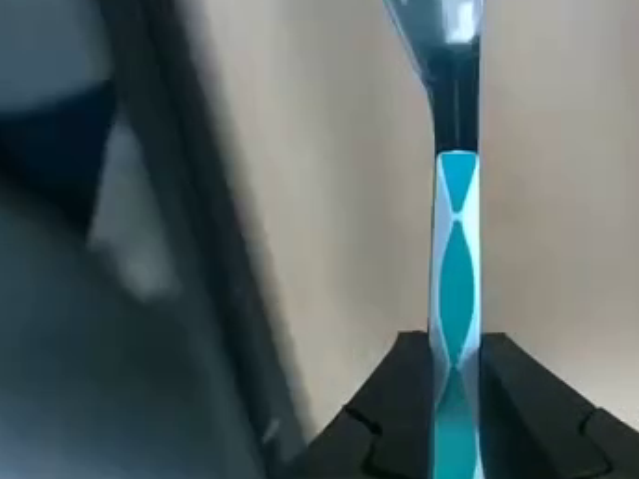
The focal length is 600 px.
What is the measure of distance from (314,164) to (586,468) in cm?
9.1

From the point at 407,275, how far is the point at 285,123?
0.138 ft

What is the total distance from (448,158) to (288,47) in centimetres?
4.8

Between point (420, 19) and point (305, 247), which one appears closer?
point (420, 19)

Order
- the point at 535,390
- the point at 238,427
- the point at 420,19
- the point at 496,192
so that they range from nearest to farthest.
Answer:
the point at 535,390, the point at 420,19, the point at 496,192, the point at 238,427

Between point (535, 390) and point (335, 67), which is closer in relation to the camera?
point (535, 390)

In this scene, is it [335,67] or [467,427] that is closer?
[467,427]

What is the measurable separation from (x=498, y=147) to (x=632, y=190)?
0.027 m

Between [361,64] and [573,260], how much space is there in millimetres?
59

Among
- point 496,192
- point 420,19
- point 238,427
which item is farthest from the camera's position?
point 238,427

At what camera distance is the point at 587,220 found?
0.115 meters

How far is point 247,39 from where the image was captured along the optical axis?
132mm

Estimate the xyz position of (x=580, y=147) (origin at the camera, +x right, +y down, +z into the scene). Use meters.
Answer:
(0.051, -0.018, 0.113)

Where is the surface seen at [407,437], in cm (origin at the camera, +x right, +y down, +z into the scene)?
(1.0, 2.2, 6.7)

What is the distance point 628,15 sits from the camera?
106 mm

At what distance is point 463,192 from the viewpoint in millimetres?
97

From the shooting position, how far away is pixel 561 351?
12.2cm

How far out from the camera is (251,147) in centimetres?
13.7

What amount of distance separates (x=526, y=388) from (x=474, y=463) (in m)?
0.021

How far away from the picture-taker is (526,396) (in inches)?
2.92

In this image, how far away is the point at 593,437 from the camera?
62 millimetres

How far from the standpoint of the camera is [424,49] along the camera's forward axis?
99mm

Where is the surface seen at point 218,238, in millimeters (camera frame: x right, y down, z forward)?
(-23, 0, 145)
